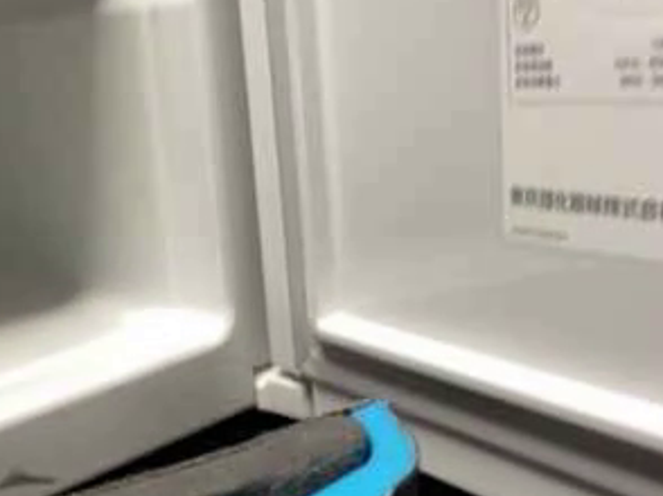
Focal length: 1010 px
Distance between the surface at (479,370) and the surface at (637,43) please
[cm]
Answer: around 10.2 cm
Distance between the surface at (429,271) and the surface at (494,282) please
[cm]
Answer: around 2.7 cm
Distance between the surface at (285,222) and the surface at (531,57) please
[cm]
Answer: around 12.8 cm
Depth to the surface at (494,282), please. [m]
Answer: around 0.290 m
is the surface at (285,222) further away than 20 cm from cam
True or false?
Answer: true
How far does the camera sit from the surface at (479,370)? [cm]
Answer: around 29.4 cm
